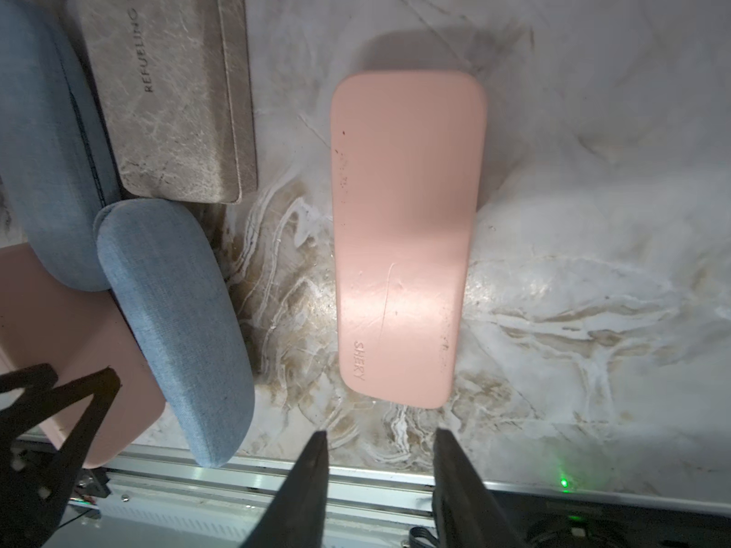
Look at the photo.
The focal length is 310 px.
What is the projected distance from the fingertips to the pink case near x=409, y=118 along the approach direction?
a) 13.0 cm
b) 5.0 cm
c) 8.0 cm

c

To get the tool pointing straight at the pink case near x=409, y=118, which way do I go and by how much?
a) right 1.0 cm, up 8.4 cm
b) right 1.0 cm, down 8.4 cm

a

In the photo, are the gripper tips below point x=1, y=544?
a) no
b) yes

a

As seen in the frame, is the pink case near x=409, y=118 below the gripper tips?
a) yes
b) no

b

